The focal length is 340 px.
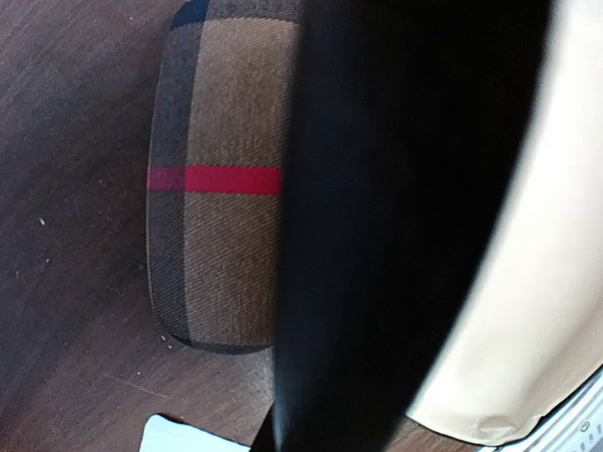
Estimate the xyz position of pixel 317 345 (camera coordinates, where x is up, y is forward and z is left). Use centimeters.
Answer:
(-3.4, 9.2, -0.5)

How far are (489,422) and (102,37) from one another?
0.25 meters

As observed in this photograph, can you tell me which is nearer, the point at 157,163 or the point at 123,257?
the point at 157,163

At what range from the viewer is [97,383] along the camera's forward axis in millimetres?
156

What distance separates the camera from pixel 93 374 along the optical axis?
0.510 ft

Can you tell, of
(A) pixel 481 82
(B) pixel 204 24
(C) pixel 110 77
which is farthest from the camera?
(C) pixel 110 77

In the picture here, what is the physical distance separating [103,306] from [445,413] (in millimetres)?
165

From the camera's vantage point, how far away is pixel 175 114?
0.376 feet

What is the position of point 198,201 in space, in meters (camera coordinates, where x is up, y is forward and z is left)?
(0.009, 0.115, 0.036)

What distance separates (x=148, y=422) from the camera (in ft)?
0.52

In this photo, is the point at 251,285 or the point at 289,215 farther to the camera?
the point at 251,285

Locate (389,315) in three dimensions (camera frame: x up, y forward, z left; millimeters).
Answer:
(-24, 88, -24)

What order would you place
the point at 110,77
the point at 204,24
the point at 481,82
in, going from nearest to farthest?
the point at 481,82
the point at 204,24
the point at 110,77

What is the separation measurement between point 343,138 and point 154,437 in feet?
0.63

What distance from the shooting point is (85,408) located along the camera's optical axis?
15.6 centimetres

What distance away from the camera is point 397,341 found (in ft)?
0.29

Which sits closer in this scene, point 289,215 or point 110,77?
point 289,215

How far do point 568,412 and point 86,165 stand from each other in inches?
14.33

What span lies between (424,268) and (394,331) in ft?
0.06

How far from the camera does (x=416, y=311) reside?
3.41 inches

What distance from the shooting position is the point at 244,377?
0.16 metres

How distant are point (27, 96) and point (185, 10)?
0.375 ft

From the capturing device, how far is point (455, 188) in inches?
3.24
